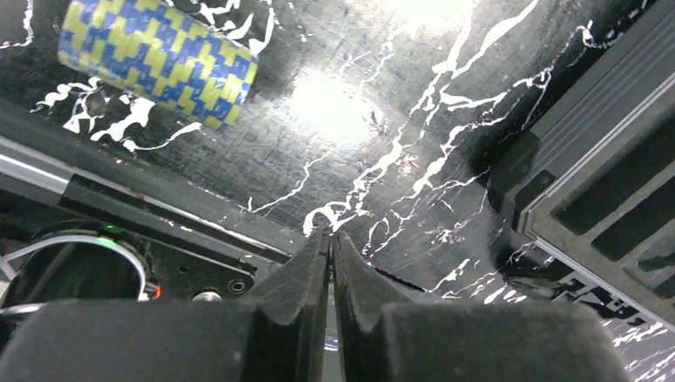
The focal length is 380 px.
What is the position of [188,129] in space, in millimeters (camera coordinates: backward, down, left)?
(-199, -33, 79)

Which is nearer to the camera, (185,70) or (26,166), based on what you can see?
(185,70)

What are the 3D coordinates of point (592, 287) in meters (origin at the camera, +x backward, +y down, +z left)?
(-0.276, 0.071, -0.188)

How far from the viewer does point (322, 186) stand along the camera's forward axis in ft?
0.78

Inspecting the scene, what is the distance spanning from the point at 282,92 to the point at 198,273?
0.462ft

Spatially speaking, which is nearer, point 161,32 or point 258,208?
point 161,32

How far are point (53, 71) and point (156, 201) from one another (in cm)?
9.3

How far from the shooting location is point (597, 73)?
0.21 meters

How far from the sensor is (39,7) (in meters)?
0.15

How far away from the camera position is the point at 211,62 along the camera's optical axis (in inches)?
5.83

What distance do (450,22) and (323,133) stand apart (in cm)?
8.9

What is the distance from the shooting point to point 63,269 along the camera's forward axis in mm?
190

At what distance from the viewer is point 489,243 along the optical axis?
0.30 metres

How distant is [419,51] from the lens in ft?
0.66

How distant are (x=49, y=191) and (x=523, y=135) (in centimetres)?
27.8

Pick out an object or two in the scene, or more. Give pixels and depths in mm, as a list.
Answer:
- metal rail [103, 194]: 217 mm

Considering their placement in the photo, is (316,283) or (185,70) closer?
(316,283)

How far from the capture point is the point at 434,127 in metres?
0.23
